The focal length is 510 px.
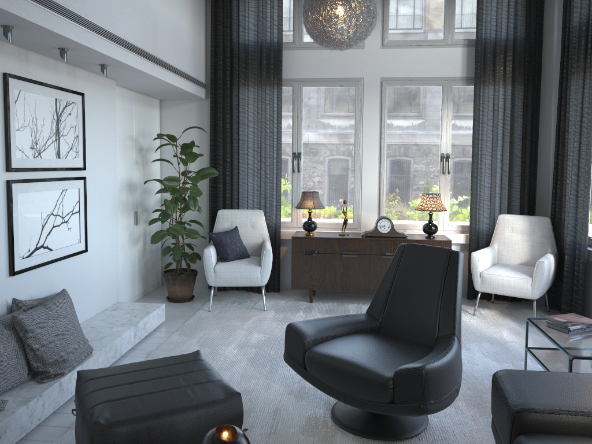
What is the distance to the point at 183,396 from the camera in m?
1.95

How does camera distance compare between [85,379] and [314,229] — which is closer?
[85,379]

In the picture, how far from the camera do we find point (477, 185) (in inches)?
187

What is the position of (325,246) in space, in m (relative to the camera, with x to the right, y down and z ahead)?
(0.26, 0.40, 4.56)

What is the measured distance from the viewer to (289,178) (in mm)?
5072

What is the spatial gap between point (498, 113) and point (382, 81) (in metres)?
1.09

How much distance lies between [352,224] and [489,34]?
212cm

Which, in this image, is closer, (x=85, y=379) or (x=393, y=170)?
(x=85, y=379)

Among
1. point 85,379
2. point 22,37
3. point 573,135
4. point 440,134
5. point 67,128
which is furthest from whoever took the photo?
point 440,134

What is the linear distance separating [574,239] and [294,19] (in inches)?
124

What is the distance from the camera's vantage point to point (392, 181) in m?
4.96

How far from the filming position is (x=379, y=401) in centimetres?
220

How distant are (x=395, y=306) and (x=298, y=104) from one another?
2.72 metres

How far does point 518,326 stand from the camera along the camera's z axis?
402cm

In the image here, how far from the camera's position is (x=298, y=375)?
304 cm

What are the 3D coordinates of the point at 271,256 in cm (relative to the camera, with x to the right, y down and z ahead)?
(-21, 47, 437)

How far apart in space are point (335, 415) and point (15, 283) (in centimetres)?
187

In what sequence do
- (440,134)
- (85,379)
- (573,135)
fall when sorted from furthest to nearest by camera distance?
(440,134)
(573,135)
(85,379)

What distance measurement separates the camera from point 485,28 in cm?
463

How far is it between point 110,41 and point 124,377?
77.4 inches

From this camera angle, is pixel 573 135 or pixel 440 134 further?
pixel 440 134

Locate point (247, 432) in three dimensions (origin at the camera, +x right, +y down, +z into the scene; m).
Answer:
(-0.23, 1.08, 2.39)

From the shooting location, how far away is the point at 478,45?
4628 mm
